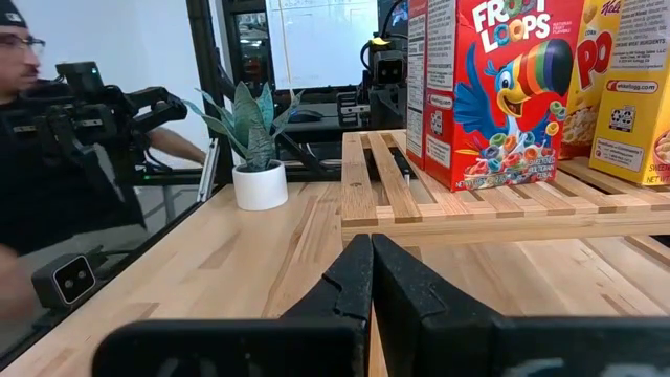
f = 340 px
I want the one farther from the camera, point (562, 214) or point (297, 288). Reply in plain English.
As for point (562, 214) and point (297, 288), the farther away is point (297, 288).
Point (449, 310) — depth? Reply in plain English.
Point (449, 310) lies at roughly 0.060 m from the camera.
Quick one: depth of point (245, 286)? Reply in plain English.
Relative to the camera, point (245, 286) sits at a depth of 0.412 m.
What's the z-distance of point (389, 209) from the camera? Reply in plain English.
The camera is separated from point (389, 209) by 0.192 m.
For this photo, is point (550, 271) or point (555, 238) closer to the camera? Reply in plain English.
Of point (550, 271) and point (555, 238), the shallower in depth is point (555, 238).
how far between point (297, 288) and point (562, 214)
Reply in plain English.
Straight-line distance, point (297, 288) to point (562, 214): 0.300 m.
